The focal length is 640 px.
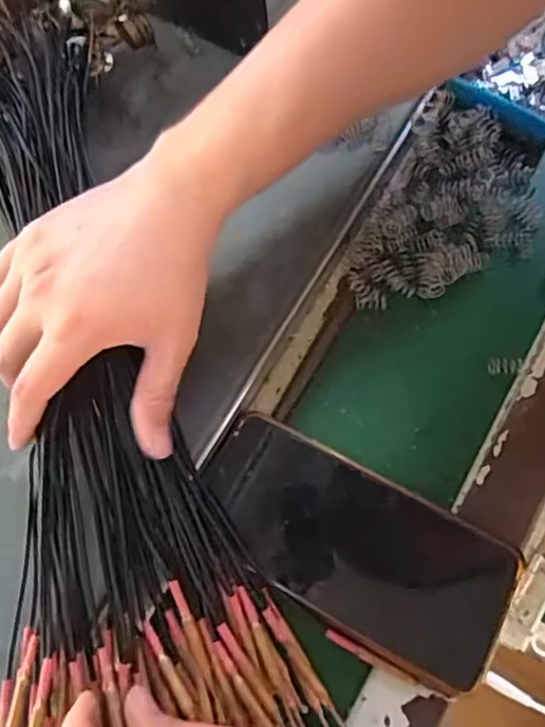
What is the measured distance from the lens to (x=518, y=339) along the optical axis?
1.248ft

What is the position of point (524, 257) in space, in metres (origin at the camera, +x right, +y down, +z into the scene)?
(0.154, -0.069, 0.396)

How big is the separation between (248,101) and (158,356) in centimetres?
12.5

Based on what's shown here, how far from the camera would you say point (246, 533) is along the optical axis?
671 mm

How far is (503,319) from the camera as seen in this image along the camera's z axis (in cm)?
38.4

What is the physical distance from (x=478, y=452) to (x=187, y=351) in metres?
0.17

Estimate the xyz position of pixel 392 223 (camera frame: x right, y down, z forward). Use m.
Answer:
(0.072, -0.089, 0.387)

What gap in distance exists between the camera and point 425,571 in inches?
26.18

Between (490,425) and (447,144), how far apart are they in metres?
0.18

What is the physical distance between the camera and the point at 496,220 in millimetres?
398

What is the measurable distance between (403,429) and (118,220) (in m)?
0.20

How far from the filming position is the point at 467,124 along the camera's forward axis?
39.6cm

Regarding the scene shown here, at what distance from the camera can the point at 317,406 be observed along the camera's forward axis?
380 millimetres

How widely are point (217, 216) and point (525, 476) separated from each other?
218 mm

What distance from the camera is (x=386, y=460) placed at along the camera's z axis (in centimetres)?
37.0

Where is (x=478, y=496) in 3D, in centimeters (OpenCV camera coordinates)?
(11.1, 6.7, 35.9)

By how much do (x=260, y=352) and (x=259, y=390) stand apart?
30mm

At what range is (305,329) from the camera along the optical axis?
15.36 inches
